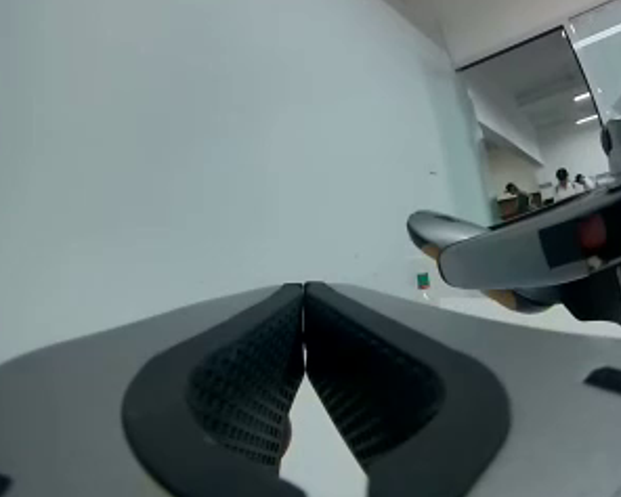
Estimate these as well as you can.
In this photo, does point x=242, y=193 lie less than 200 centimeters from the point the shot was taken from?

yep

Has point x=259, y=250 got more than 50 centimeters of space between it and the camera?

yep

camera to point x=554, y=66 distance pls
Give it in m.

Depth: 2.268 meters.

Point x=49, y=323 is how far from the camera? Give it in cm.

Looks like 50.0 centimeters.

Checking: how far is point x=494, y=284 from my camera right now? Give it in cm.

I'd say 15.2 centimeters.

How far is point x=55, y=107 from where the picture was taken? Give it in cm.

Close to 46.5 centimeters.

